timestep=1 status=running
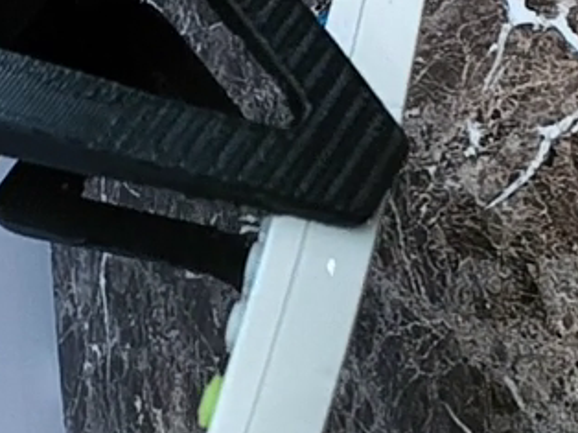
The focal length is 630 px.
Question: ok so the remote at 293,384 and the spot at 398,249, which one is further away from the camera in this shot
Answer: spot at 398,249

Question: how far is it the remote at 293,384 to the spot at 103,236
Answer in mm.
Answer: 75

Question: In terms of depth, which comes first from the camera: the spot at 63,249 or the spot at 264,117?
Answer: spot at 264,117

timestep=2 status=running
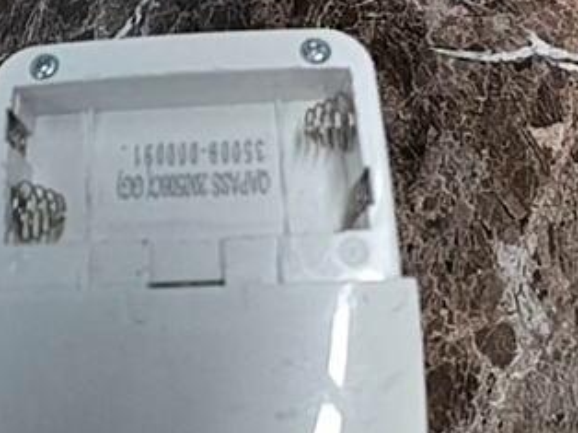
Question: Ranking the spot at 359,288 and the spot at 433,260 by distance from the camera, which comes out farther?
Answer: spot at 433,260

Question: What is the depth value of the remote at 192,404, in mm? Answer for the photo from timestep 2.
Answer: 67

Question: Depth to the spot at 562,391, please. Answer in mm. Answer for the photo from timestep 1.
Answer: 249

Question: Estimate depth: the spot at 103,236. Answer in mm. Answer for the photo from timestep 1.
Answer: 138

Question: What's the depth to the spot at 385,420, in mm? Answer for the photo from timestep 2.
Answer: 68

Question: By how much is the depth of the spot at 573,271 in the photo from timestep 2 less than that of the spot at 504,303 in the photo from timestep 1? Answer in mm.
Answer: 53

